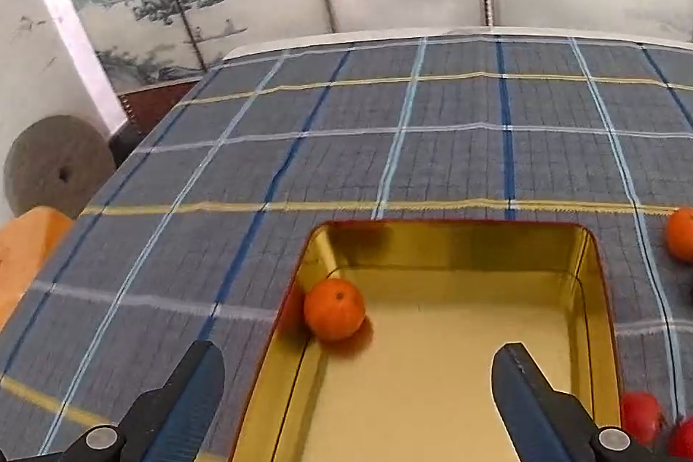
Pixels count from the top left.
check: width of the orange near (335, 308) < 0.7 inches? no
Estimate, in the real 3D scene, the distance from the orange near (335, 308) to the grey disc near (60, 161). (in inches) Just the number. 60.2
